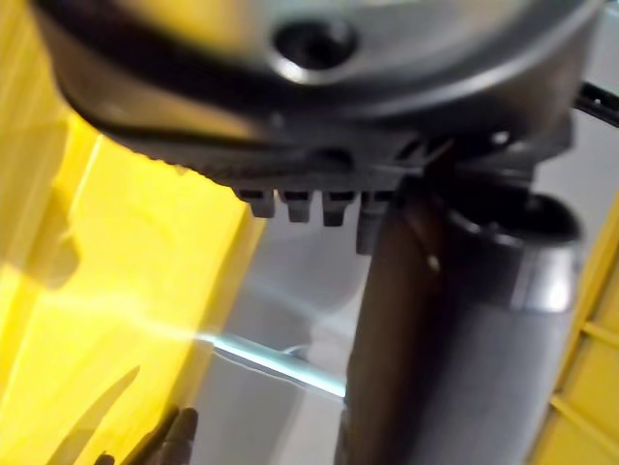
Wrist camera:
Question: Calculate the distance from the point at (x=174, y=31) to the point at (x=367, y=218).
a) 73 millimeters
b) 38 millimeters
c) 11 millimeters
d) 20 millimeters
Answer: a

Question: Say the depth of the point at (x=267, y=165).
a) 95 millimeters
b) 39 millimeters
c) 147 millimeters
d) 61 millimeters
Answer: d

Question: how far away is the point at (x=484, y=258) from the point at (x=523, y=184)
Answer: 20 millimeters.

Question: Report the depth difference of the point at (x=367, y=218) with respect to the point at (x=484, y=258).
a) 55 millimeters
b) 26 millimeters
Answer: a

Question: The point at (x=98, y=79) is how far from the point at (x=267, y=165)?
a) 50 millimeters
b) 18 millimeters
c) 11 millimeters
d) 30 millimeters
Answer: d

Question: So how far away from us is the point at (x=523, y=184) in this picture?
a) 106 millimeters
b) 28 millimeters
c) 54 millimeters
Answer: c

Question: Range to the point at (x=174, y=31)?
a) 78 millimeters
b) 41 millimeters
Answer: b

